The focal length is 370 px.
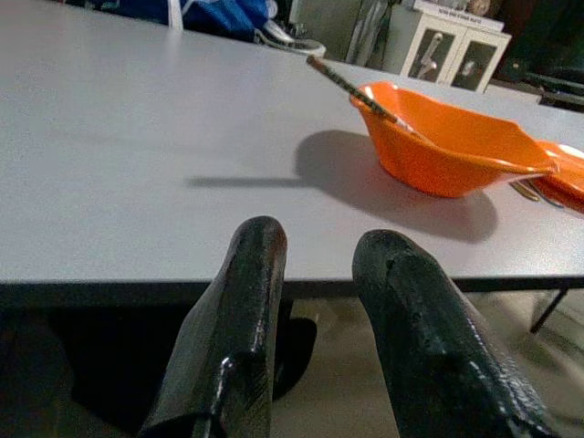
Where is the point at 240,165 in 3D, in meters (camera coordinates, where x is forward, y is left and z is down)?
(0.324, 0.045, -0.043)

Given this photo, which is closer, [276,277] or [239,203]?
[276,277]

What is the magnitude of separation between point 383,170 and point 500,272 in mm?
152

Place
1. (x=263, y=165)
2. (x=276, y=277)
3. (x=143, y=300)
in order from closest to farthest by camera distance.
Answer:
(x=276, y=277)
(x=143, y=300)
(x=263, y=165)

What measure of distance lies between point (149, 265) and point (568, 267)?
13.00 inches

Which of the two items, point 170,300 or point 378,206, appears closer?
point 170,300

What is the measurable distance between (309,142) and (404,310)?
348mm

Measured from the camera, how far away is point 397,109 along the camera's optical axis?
43.5 centimetres

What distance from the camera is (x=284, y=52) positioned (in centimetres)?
80.2

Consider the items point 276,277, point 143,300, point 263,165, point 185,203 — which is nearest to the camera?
point 276,277

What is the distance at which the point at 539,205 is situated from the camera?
0.41 metres

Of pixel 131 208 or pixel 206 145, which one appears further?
pixel 206 145

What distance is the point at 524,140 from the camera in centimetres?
39.0

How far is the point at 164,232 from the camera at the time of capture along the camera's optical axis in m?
0.23

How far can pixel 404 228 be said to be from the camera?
0.30 meters

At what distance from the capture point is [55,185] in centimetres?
24.1

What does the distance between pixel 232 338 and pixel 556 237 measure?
15.44 inches

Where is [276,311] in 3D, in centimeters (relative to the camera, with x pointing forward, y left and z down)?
(7.3, 0.3, 1.9)

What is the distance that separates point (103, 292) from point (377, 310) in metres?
0.16

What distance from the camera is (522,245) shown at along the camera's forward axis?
32.3cm

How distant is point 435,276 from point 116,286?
0.558 ft

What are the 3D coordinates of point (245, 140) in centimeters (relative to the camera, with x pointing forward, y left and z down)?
(37.2, 4.8, -7.4)

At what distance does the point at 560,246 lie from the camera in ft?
1.11
